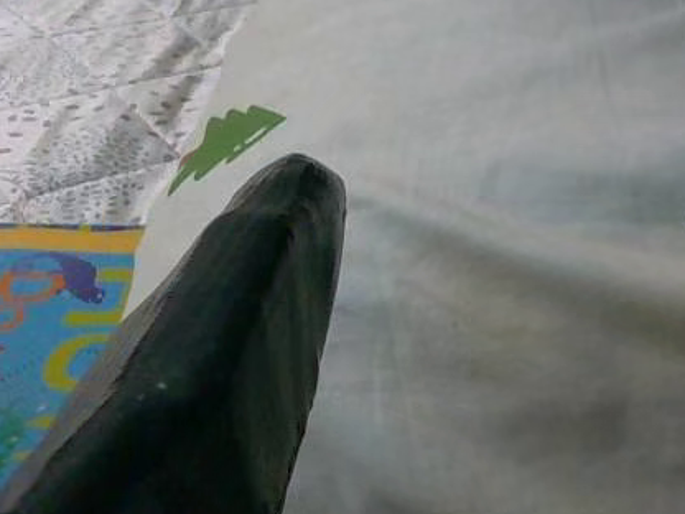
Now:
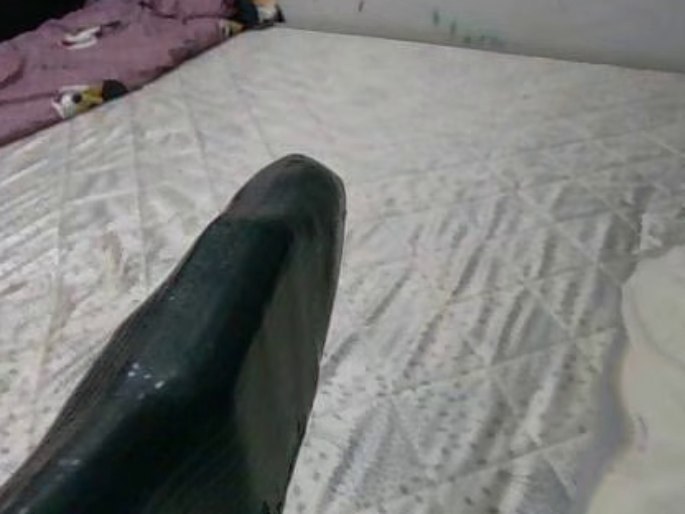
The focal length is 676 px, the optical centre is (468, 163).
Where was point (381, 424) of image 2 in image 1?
[37, 54]
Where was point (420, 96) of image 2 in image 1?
out of view
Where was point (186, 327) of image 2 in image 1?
on the gripper
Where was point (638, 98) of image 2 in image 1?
out of view
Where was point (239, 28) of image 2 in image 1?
out of view
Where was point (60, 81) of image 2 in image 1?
out of view
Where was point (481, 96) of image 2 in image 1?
out of view
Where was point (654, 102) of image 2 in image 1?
out of view
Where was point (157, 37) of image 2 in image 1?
out of view
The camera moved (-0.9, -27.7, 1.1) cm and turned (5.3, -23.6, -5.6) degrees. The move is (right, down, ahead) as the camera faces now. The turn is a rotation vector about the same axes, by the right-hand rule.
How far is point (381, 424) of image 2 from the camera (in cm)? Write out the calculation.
Match in image 1: (37, 54)
Lens distortion: small
Without the rotation = (37, 54) rotated by (-5.3, 23.6, 5.6) degrees = (372, 106)
Disparity in y = 106 - 424 = -318 px
Pixels from centre = 106 - 163 = -57 px
Depth = (focal length · move down - pixels from centre · move ahead) / disparity = (676 · (-27.7) - (-57) · 1.1) / (-318) = (-18725.2 - (-62.7)) / (-318) = -18662.5 / (-318) = 58.7 cm
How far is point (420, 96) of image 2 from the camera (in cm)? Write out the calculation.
Match in image 1: out of view, so can't triangulate
Estimated depth ≈ 124.0 cm
